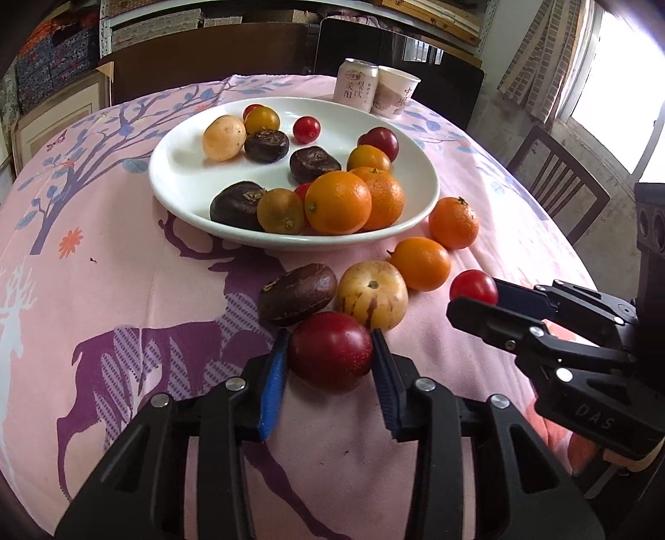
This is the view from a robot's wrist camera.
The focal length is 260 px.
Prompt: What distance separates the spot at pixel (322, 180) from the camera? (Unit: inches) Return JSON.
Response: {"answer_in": 5.0}

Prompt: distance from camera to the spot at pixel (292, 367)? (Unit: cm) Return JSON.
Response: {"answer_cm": 10.5}

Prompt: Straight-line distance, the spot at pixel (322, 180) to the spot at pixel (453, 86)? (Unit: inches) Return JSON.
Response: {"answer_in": 55.8}

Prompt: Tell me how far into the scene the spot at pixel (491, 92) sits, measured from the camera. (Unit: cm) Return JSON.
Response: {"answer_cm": 99.0}

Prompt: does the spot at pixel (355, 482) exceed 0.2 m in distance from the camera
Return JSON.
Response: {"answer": false}

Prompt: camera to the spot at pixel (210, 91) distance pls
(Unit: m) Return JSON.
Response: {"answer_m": 0.331}

